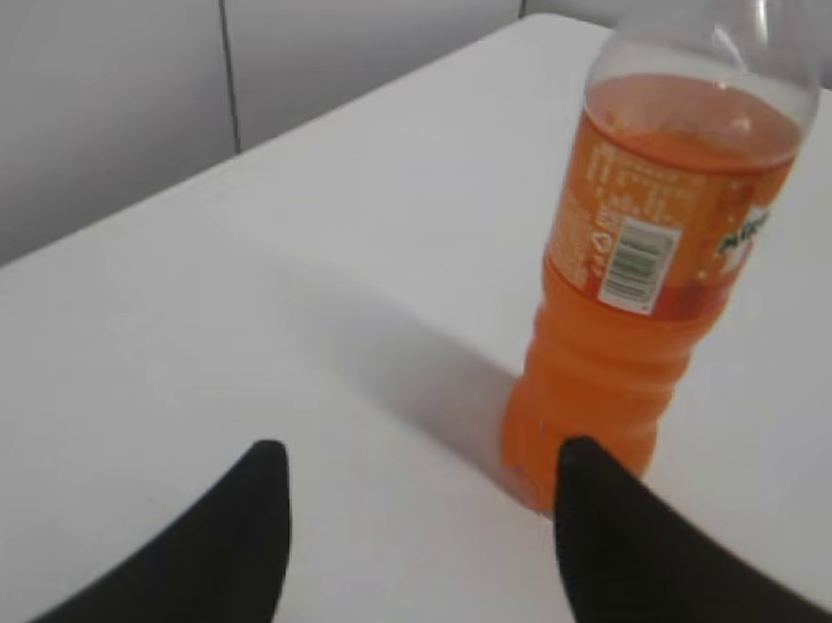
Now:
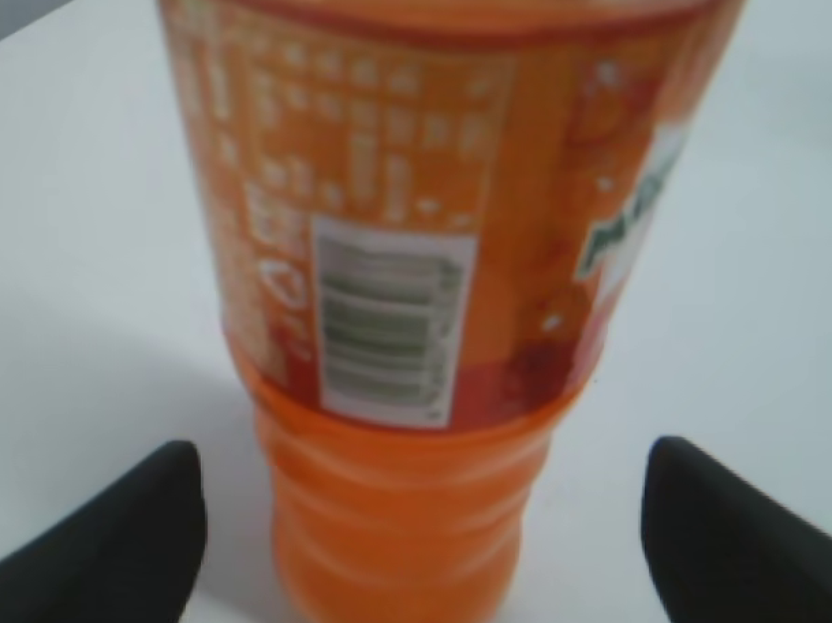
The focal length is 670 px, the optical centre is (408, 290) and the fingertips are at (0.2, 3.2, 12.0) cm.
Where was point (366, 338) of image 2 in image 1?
[628, 266]
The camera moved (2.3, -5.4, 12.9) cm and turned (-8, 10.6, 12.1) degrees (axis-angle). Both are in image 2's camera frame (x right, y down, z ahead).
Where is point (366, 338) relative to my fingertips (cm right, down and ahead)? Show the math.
Same point in image 1: (628, 266)
Lens distortion: small
Corrected for the turn = (628, 266) rotated by (8, -10.6, -12.1) degrees = (481, 143)
Disparity in y = 143 − 338 = -195 px
Pixels from centre = 143 − 290 = -147 px
Depth = (focal length × move down − pixels from centre × move ahead) / disparity = (670 × (-5.4) − (-147) × 12.9) / (-195) = (-3618 − (-1896.3)) / (-195) = -1721.7 / (-195) = 8.8 cm
Right of the camera = (x − centre x) × depth / focal length = (366 − 408) × 8.8 / 670 = -0.6 cm
Down from the camera = (y − centre y) × depth / focal length = (338 − 290) × 8.8 / 670 = 0.6 cm
Offset = (right, down, depth) − fingertips = (-0.6, 0.6, 8.8) − (0.2, 3.2, 12.0) = (-0.8, -2.6, -3.2) cm
Between the fingers? no
